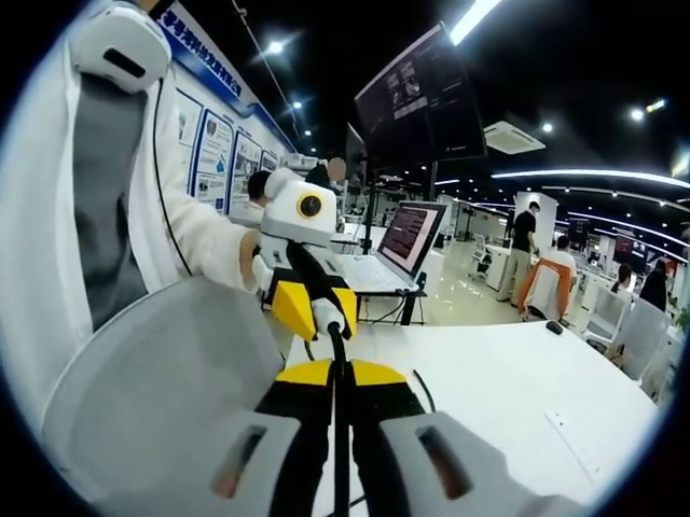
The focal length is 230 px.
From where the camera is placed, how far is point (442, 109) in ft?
1.391

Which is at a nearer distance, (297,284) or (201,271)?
(297,284)

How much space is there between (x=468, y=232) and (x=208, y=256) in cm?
556.0

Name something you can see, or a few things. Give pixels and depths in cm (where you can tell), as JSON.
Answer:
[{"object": "cable", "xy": [339, 366]}, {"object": "gland", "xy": [327, 316], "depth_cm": 14.9}]

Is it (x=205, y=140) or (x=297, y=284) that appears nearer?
(x=297, y=284)

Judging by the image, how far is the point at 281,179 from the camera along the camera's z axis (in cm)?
23.1

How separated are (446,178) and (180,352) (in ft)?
17.556

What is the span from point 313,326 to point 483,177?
5.795m

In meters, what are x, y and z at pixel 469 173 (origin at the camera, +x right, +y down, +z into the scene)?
(2.883, -1.956, 4.387)

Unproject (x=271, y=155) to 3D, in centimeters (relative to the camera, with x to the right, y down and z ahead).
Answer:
(-124.6, -176.8, 345.9)

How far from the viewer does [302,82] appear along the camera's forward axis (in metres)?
2.381

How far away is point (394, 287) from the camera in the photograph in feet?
1.935

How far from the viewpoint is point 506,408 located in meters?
0.311

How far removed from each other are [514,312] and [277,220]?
349.6 cm

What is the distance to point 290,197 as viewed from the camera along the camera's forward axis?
22.3 cm

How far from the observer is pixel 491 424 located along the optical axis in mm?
279

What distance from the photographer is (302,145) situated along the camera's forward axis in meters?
4.531

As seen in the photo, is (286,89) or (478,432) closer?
(478,432)
